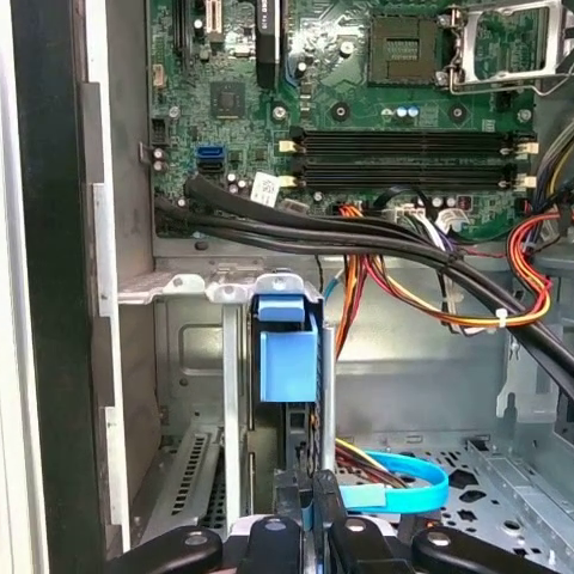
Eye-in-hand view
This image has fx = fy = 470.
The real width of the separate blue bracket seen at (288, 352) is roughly 2.1 centimetres.
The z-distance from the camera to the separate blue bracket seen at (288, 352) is 17.5 centimetres.
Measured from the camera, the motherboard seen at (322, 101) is 29.9 centimetres away.
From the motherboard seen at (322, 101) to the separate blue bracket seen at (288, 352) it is 19.1 centimetres.
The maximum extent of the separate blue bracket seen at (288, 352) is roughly 4.0 centimetres.
